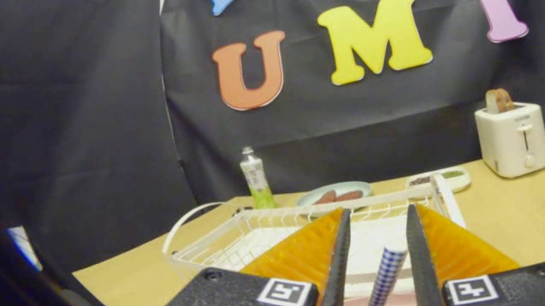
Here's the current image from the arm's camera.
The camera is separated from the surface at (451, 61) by 0.690 m.
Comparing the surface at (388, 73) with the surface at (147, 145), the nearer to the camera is the surface at (388, 73).
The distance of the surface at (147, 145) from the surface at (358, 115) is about 0.836 m.
